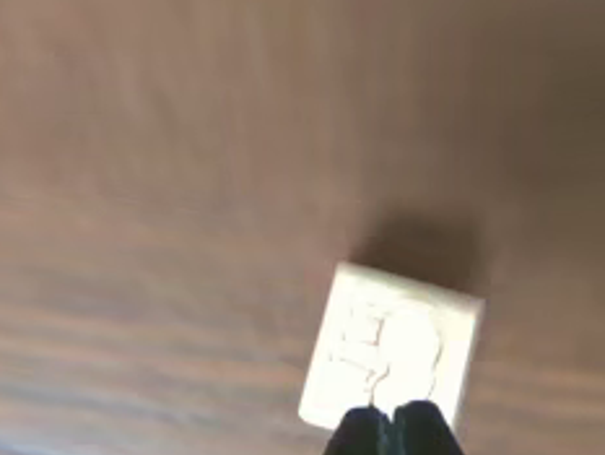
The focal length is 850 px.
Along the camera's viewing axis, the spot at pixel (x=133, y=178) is 21.0 cm out.
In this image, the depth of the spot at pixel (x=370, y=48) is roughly 20.9 cm.
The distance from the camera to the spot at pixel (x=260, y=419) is 20.2 cm.
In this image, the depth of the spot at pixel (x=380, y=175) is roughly 20.6 cm.
